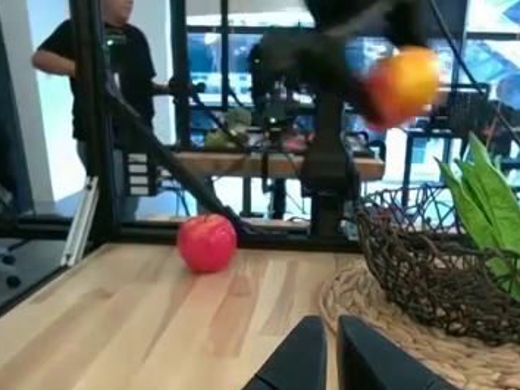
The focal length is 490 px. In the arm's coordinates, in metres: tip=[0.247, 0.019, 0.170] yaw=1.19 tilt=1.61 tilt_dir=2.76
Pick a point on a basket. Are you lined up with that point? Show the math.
Basket: pixel (511, 256)
Spot straight below the gripper: below the image
Offset right in the image ≈ 0.166 m
Offset up in the image ≈ 0.277 m
Image right, in the arm's axes = (cos(yaw), sin(yaw)) = (cos(1.19), sin(1.19)) = (0.372, 0.928)
Image up, in the arm's axes = (-sin(yaw), cos(yaw)) = (-0.928, 0.372)
Move = offset right × image right + offset up × image up = 0.166 × (0.372, 0.928) + 0.277 × (-0.928, 0.372) = (-0.195, 0.257) m
New position = tip + move = (0.247, 0.019) + (-0.195, 0.257) = (0.052, 0.276) m
Length of the move = √((-0.195)² + 0.257²) = 0.323 m
Lined up (within 0.02 m)? 0.323 ≥ 0.02, so no
